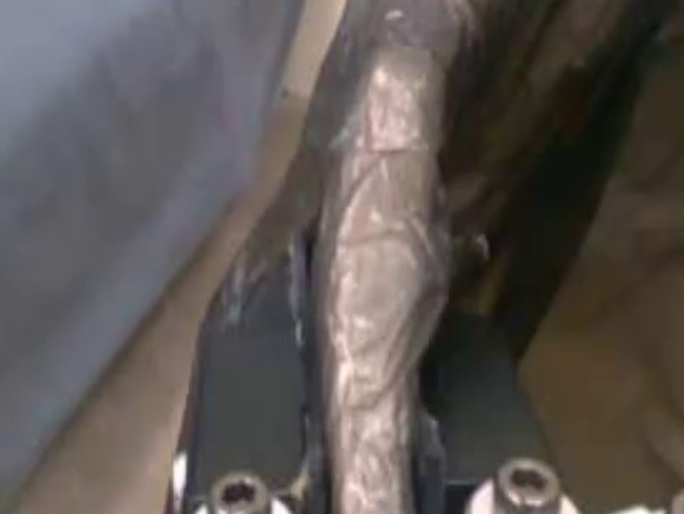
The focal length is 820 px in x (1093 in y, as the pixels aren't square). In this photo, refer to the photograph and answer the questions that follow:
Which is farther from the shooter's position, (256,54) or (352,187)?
(256,54)

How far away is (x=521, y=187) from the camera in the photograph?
7.22 inches

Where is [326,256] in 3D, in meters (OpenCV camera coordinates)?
(-0.003, 0.000, 0.121)

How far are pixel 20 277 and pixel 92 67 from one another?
11.2 centimetres

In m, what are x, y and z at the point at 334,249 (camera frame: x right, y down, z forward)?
(-0.001, -0.001, 0.120)

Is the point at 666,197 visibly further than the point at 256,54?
No

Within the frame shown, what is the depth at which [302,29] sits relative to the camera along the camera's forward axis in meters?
1.035

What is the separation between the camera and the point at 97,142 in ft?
1.639

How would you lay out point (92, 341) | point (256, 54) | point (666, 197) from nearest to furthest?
point (666, 197) → point (92, 341) → point (256, 54)

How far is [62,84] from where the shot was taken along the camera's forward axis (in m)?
0.474

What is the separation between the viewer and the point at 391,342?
113mm

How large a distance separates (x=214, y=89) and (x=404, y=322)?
0.552m

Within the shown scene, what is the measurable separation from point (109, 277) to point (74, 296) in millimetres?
42

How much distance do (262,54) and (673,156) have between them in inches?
22.71

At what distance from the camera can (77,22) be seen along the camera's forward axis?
50.6 cm

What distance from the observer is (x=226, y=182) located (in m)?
0.707

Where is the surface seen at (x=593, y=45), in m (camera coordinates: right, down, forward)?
(0.050, -0.031, 0.170)

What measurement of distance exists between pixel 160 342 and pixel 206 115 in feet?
0.664

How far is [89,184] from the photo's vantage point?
19.69 inches

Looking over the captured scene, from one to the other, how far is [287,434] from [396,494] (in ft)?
0.052

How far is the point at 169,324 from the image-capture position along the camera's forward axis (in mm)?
785

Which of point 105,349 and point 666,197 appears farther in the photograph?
point 105,349

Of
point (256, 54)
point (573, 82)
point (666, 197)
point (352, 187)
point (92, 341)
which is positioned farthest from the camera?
point (256, 54)
